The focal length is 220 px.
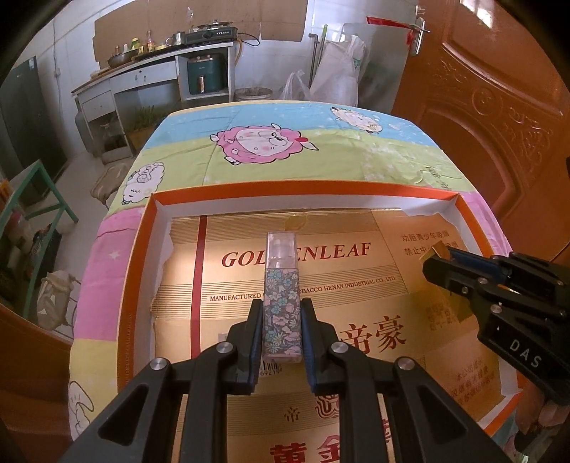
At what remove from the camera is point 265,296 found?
115 millimetres

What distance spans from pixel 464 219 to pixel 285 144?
0.229 meters

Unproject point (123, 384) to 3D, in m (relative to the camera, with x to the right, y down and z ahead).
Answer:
(-0.084, 0.072, 0.075)

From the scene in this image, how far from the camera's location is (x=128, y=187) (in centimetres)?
19.6

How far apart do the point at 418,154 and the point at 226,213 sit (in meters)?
0.317

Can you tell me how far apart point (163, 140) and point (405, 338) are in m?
0.364

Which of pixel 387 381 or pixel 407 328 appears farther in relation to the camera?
pixel 407 328

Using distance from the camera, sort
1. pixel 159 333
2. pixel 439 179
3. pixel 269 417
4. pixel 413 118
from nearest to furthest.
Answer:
pixel 269 417 → pixel 159 333 → pixel 439 179 → pixel 413 118

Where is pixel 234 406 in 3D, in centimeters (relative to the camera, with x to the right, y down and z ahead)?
(-2.8, 9.0, 9.9)

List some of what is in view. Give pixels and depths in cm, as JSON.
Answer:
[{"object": "striped cartoon-sheep cloth", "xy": [320, 160], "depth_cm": 23.4}, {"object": "shallow orange-rimmed box tray", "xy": [142, 228], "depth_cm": 12.7}, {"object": "gold printed cardboard sheet", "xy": [356, 306], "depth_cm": 13.8}]

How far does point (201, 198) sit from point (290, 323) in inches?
4.43

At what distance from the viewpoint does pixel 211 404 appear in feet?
0.165

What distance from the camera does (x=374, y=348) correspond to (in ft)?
0.399

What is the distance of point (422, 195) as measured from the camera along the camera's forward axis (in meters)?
0.178

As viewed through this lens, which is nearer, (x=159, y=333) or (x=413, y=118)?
(x=159, y=333)

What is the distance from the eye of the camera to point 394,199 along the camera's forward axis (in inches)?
7.12

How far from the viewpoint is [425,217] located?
0.626ft

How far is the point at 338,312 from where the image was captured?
0.135m
